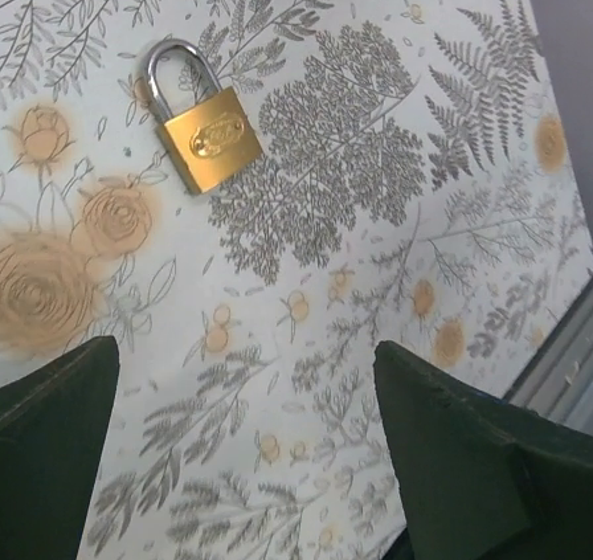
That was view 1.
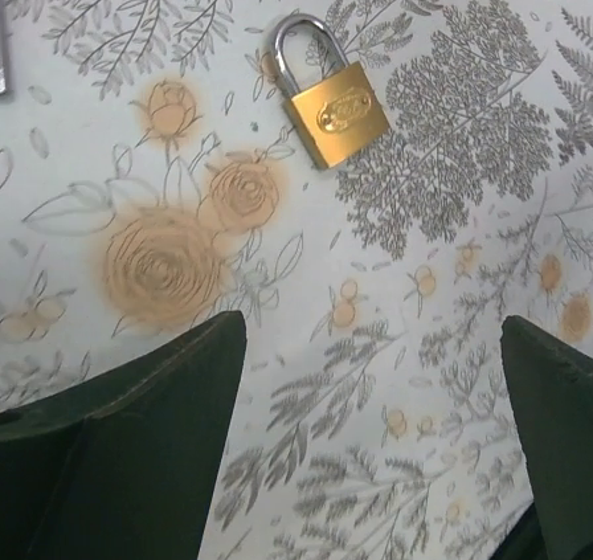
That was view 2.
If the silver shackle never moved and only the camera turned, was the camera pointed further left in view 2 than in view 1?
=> yes
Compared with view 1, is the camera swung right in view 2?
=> no
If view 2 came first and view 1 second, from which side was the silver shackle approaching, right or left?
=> right
